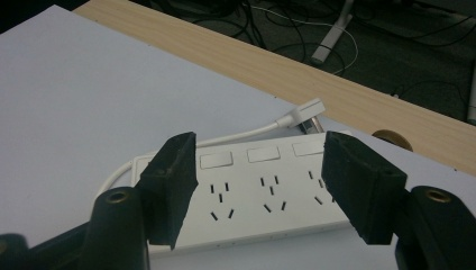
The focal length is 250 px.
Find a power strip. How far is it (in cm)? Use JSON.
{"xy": [262, 199], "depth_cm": 20.5}
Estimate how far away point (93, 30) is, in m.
0.37
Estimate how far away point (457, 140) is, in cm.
29.6
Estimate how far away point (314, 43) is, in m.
1.39
